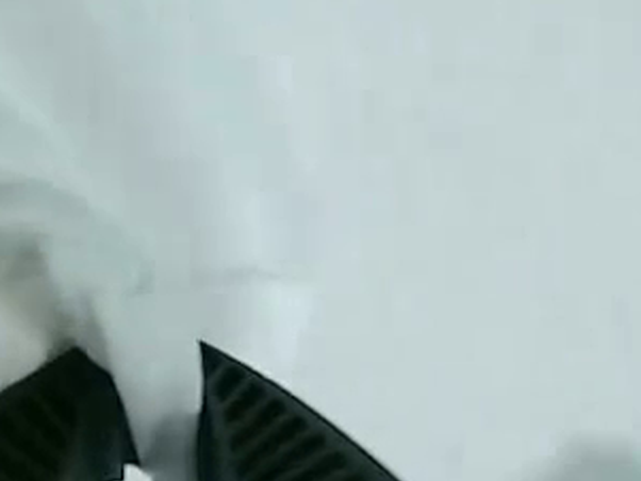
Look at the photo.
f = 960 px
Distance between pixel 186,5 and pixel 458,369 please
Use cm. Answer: Close to 9.2 centimeters.
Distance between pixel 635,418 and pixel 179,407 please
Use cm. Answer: Close to 12.0 centimeters.
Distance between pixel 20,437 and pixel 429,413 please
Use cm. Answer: Close to 11.2 centimeters.
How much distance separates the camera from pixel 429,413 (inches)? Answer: It's about 8.0 inches away.
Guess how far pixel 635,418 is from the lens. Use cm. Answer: Maybe 21.2 centimeters.
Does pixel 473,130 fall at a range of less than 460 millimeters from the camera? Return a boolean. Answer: True
